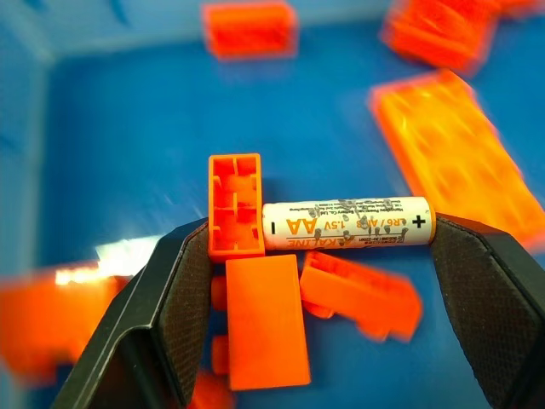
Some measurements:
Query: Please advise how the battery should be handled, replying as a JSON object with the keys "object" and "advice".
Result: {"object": "battery", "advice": "Grip it gently and avoid crushing or puncturing the casing."}
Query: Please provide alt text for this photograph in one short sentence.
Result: A white AA battery and orange toy bricks lie between the dark fingers of a gripper against a blue background.
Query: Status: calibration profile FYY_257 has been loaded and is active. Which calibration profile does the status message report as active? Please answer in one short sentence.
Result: The active calibration profile is FYY_257.
Query: What distance is the small orange brick located at (236, 204) from the camera at? Round it.
Result: 10 cm
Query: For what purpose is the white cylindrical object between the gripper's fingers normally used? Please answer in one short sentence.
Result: It is normally used to supply electrical power to small portable devices.
